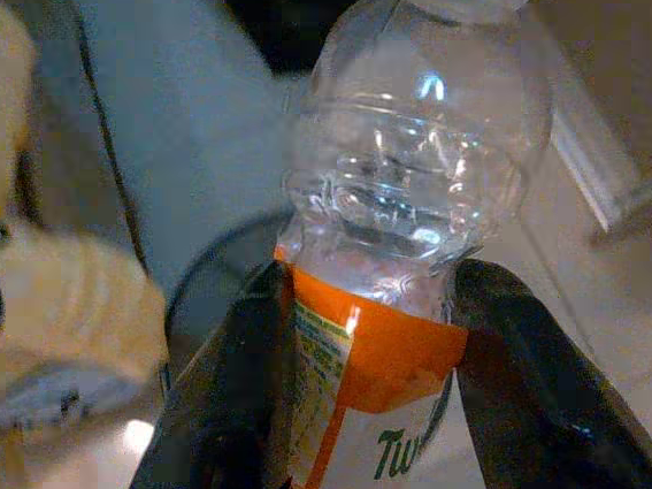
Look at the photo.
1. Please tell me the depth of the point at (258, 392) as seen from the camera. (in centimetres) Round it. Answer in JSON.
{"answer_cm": 6}
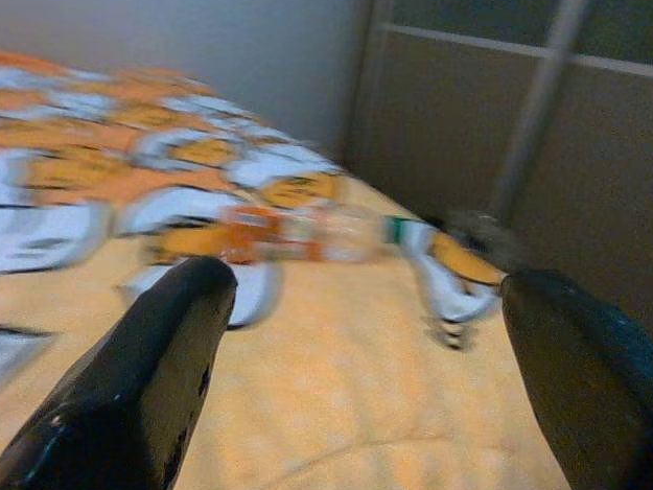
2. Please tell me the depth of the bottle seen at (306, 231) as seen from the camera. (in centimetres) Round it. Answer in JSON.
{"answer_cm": 40}
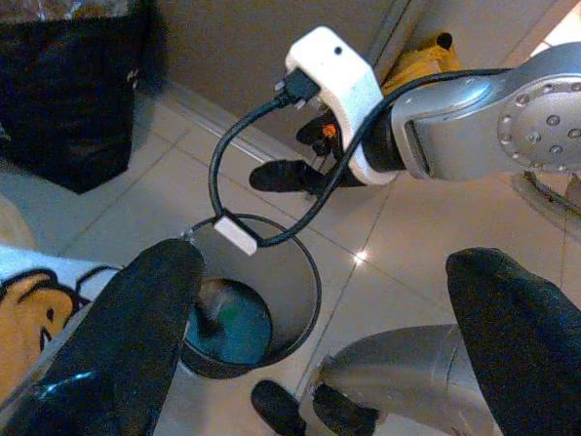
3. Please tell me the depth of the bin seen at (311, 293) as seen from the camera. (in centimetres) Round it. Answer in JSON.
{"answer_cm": 65}
